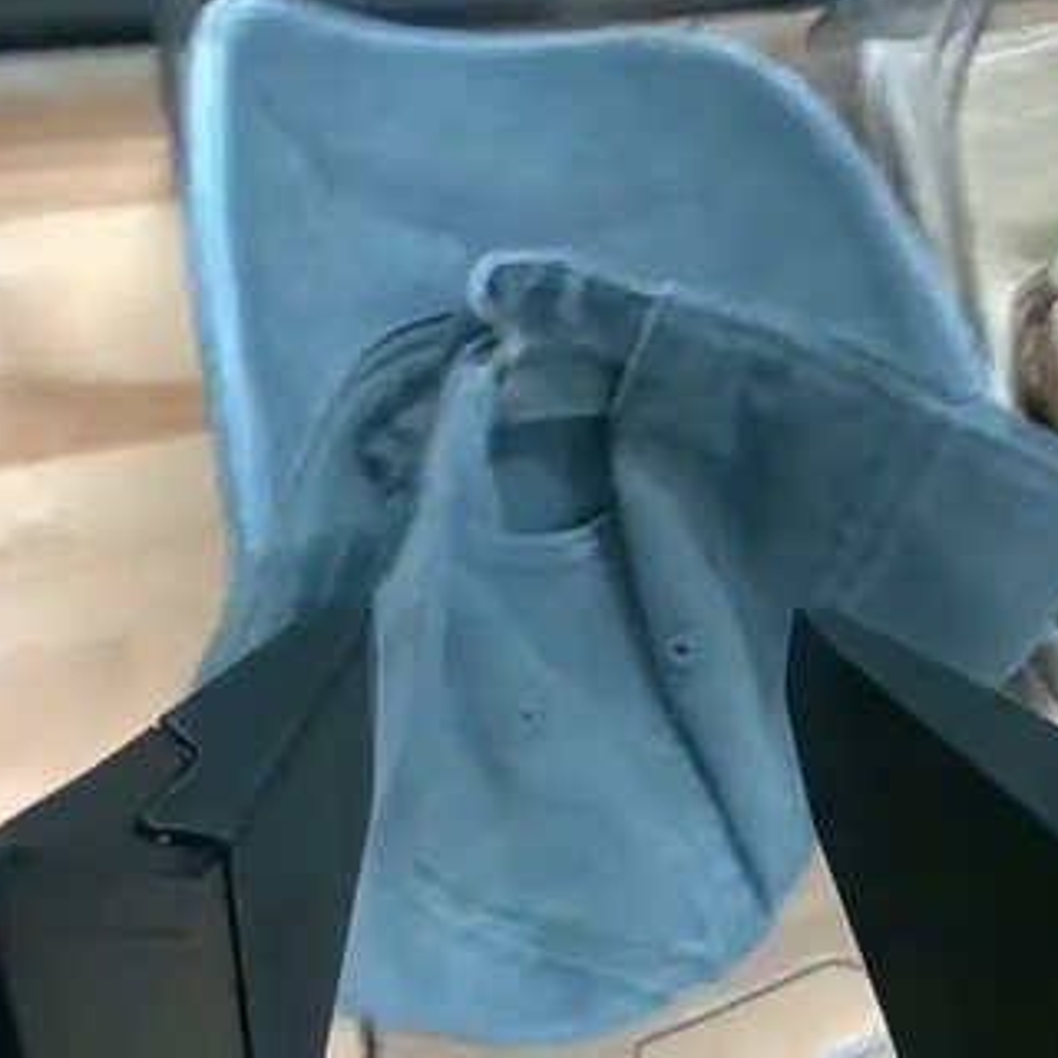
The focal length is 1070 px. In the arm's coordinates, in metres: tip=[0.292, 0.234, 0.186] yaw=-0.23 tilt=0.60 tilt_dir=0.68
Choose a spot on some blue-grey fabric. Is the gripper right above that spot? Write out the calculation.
Blue-grey fabric: at (610, 418)
Spot straight below the gripper: (292, 620)
Error right in the image ≈ 0.062 m
Error up in the image ≈ 0.047 m
Image right, in the arm's axes = (cos(yaw), sin(yaw)) = (cos(-0.23), sin(-0.23)) = (0.974, -0.228)
Image up, in the arm's axes = (-sin(yaw), cos(yaw)) = (0.228, 0.974)
Move = error right · image right + error up · image up = 0.062 · (0.974, -0.228) + 0.047 · (0.228, 0.974) = (0.071, 0.032) m
Target = tip + move = (0.292, 0.234) + (0.071, 0.032) = (0.363, 0.266) m
Length of the move = √(0.071² + 0.032²) = 0.078 m
Lined up (within 0.02 m)? 0.078 ≥ 0.02, so no
